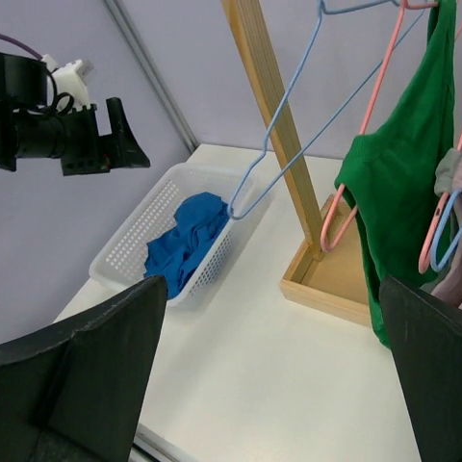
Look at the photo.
Is 0.3 m more than the distance from the fingertips to the green cloth at (x=386, y=173)? Answer in JSON.
Answer: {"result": true}
Tell me the distance from the camera to the grey garment at (x=444, y=173). Report lengths in m. A rough figure will do. Answer in JSON.
Answer: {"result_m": 0.30}
On which side, left or right, of the fingers is the grey garment at (x=444, y=173)? Answer in JSON.
Answer: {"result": "right"}
